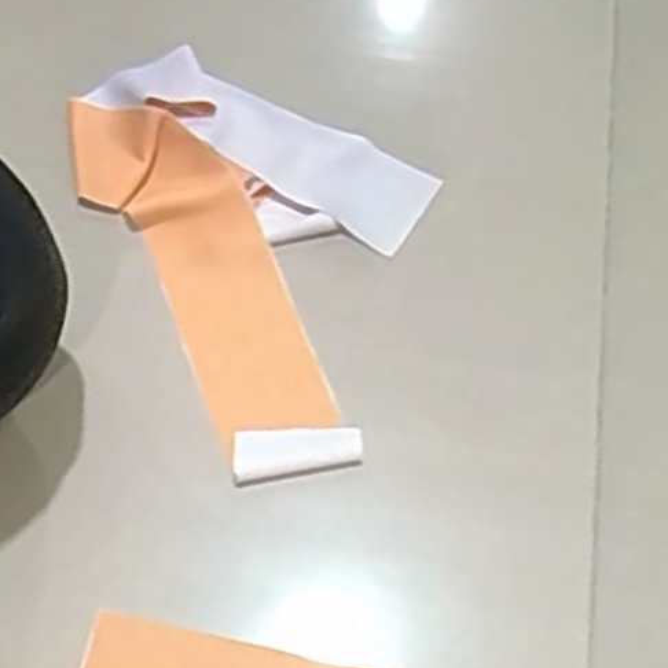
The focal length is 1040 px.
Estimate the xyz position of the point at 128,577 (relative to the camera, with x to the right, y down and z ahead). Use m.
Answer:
(-0.097, 0.116, 0.483)

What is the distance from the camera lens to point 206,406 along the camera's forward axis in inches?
20.31

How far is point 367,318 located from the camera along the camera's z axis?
21.69 inches

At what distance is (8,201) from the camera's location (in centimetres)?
43.4

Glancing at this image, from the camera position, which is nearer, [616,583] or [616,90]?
[616,583]

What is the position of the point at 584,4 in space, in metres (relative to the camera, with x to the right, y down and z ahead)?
(0.154, -0.203, 0.653)

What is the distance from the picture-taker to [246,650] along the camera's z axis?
1.448ft

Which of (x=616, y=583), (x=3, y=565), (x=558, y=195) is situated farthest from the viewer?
(x=558, y=195)

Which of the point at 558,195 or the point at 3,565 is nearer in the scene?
the point at 3,565

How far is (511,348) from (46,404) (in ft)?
0.771

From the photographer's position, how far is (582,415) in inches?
20.10

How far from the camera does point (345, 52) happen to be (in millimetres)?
696

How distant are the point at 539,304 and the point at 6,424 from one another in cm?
27.5

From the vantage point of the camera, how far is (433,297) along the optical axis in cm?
55.1

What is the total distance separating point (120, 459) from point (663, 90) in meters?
0.367

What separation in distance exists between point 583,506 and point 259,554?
15.8cm

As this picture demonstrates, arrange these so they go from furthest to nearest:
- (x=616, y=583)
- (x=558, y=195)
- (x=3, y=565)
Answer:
1. (x=558, y=195)
2. (x=616, y=583)
3. (x=3, y=565)

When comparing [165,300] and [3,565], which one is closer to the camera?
[3,565]

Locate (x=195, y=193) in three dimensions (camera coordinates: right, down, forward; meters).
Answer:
(-0.075, -0.076, 0.564)

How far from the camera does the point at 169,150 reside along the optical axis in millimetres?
572

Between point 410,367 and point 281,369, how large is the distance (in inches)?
2.68

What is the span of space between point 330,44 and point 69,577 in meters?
0.402

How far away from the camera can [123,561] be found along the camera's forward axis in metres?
0.487
